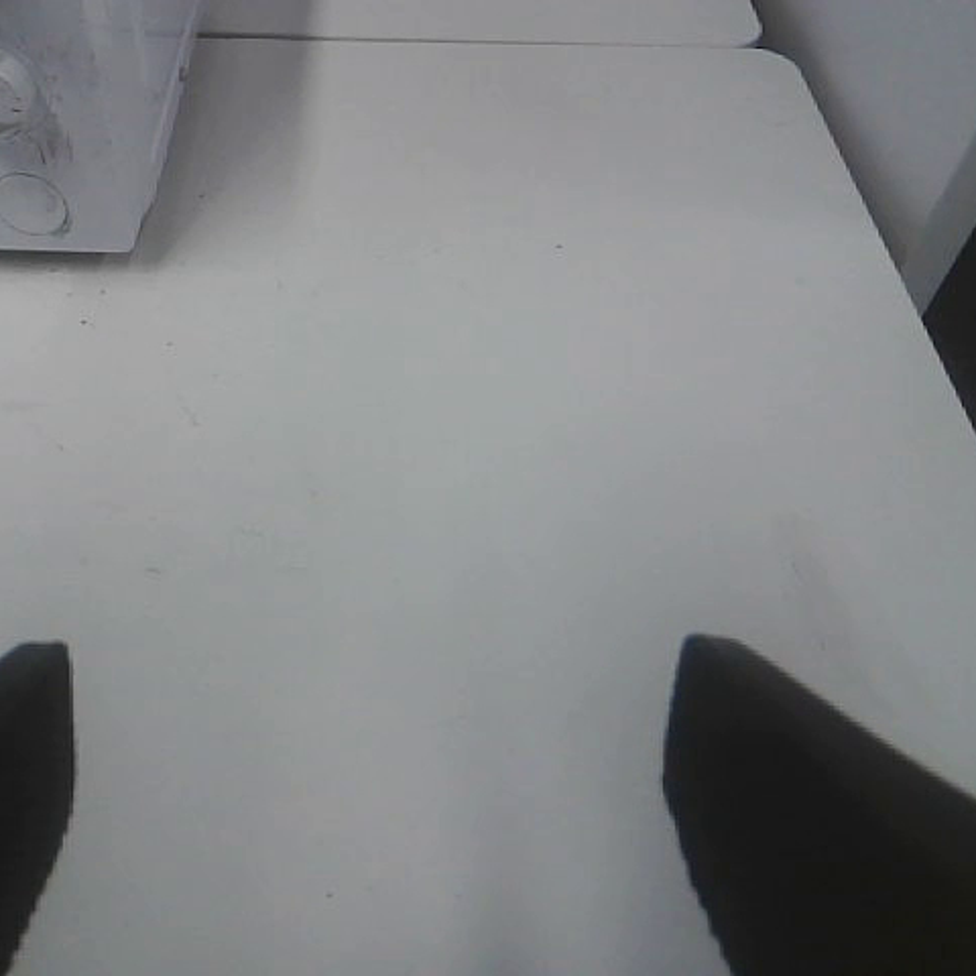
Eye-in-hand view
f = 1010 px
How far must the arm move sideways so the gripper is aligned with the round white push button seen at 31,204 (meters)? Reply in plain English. The lateral move that lines the hand up with the round white push button seen at 31,204 is 0.157 m left.
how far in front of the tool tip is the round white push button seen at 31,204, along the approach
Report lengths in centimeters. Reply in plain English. The forward offset of the round white push button seen at 31,204 from the gripper's fingertips along the approach axis is 41.0 cm.
